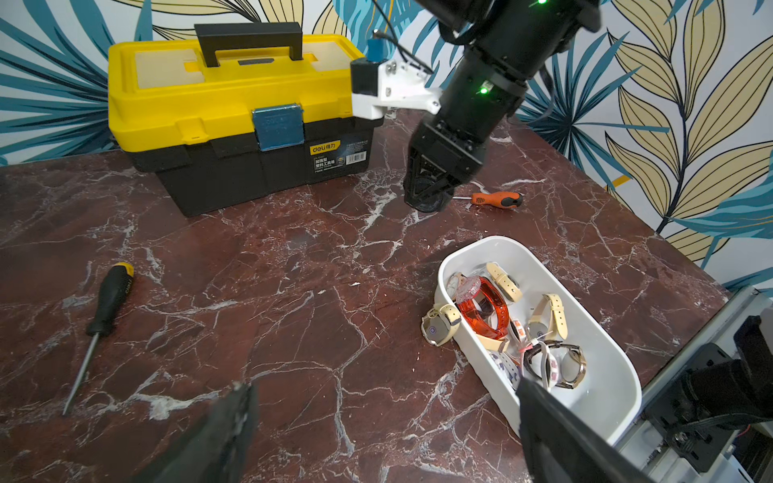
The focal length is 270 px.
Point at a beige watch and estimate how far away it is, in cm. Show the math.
Position in the image: (437, 324)
Edges: (428, 311), (453, 335)
Span in pixels = sqrt((453 - 428)^2 + (335 - 311)^2) = 35 px
Physical span ≈ 4.2 cm
Depth = focal length * physical span / span in pixels = 270 * 4.2 / 35 = 32.4 cm
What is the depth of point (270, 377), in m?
0.318
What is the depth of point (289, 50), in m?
0.398
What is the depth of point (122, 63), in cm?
32.9
